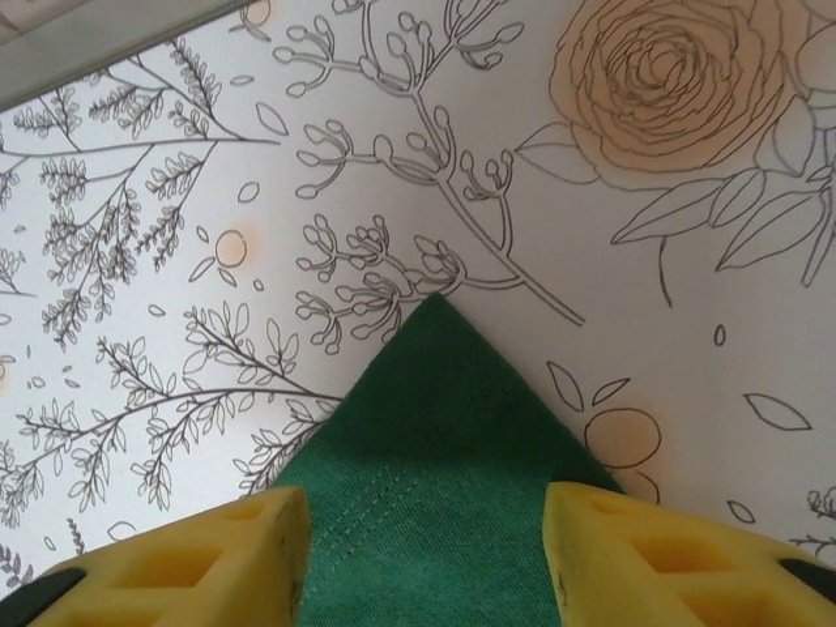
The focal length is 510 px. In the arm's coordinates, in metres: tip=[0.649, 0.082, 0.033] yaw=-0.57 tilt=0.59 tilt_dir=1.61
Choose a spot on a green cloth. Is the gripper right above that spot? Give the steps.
Green cloth: at (425, 476)
Where the gripper would land: (442, 494)
Gap right in the image ≈ -0.003 m
Gap up in the image ≈ 0.003 m
Image right, in the arm's axes = (cos(yaw), sin(yaw)) = (cos(-0.57), sin(-0.57)) = (0.842, -0.540)
Image up, in the arm's axes = (-sin(yaw), cos(yaw)) = (0.540, 0.842)
Move = gap right × image right + gap up × image up = -0.003 × (0.842, -0.540) + 0.003 × (0.540, 0.842) = (-0.001, 0.004) m
Goal = tip + move = (0.649, 0.082) + (-0.001, 0.004) = (0.648, 0.086) m
Distance to move = √((-0.001)² + 0.004²) = 0.004 m
Lined up (within 0.02 m)? 0.004 < 0.02, so yes
